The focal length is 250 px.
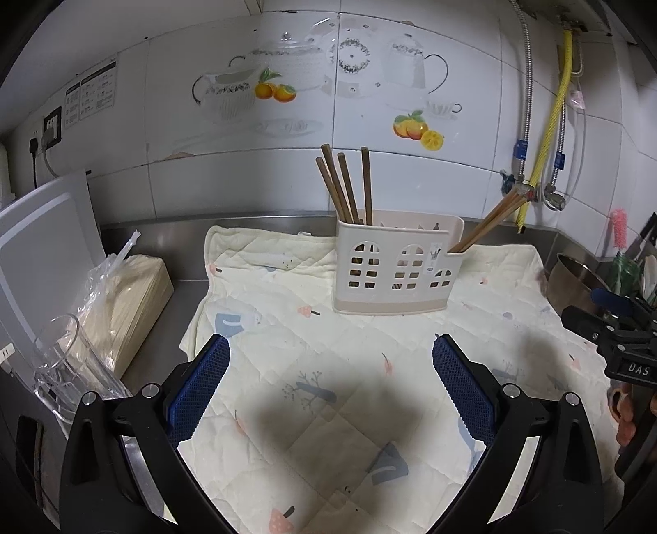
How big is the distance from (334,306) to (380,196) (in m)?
0.206

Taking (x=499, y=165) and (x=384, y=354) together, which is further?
(x=499, y=165)

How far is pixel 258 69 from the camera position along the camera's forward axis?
0.291 meters

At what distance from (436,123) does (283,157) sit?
26.9 cm

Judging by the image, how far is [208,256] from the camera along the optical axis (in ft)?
1.290

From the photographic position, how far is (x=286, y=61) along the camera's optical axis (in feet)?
0.949

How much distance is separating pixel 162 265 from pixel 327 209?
1.001ft

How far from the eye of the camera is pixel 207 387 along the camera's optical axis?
82mm

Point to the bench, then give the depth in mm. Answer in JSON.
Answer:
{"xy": [164, 321], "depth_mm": 334}

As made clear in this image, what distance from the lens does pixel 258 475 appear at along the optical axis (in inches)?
6.44

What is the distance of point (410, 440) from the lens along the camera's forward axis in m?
0.203

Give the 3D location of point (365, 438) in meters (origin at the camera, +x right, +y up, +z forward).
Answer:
(0.034, -0.172, 0.208)

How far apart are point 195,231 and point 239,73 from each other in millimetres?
274

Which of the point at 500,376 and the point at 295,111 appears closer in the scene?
the point at 500,376

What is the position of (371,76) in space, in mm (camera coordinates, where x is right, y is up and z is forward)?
(64, 299, 315)

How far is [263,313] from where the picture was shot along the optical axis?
0.354 metres

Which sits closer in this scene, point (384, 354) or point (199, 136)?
point (384, 354)

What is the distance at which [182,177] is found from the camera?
0.363m
